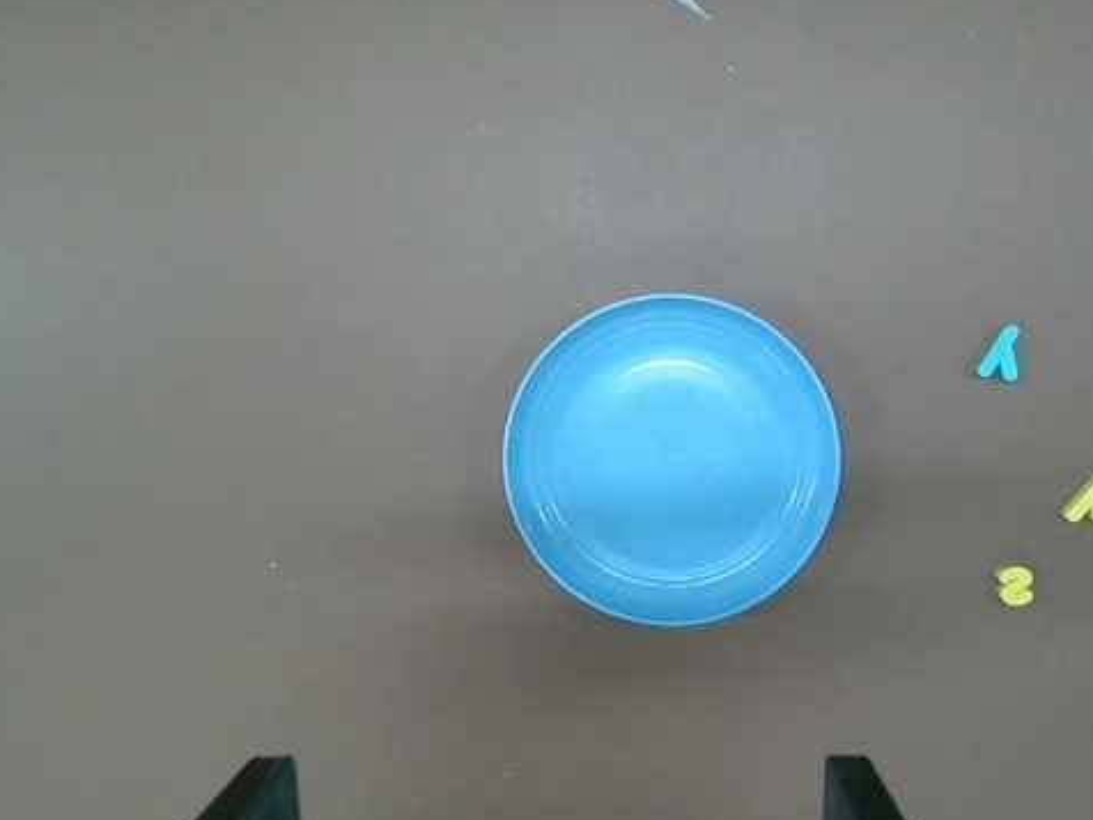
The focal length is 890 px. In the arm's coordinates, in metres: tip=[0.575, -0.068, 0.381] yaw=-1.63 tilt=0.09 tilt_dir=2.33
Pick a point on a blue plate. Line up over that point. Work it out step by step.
Blue plate: pixel (671, 462)
Where the gripper would land: (643, 444)
Gap right in the picture ~ 0.018 m
Gap up in the picture ~ -0.012 m
Picture right, in the arm's axes = (cos(yaw), sin(yaw)) = (cos(-1.63), sin(-1.63)) = (-0.059, -0.998)
Picture up, in the arm's axes = (-sin(yaw), cos(yaw)) = (0.998, -0.059)
Move = gap right * picture right + gap up * picture up = 0.018 * (-0.059, -0.998) + (-0.012) * (0.998, -0.059) = (-0.013, -0.017) m
Goal = tip + move = (0.575, -0.068) + (-0.013, -0.017) = (0.562, -0.085) m
Distance to move = sqrt((-0.013)**2 + (-0.017)**2) = 0.021 m
Lined up before moving (within 0.02 m)? 0.021 >= 0.02, so no
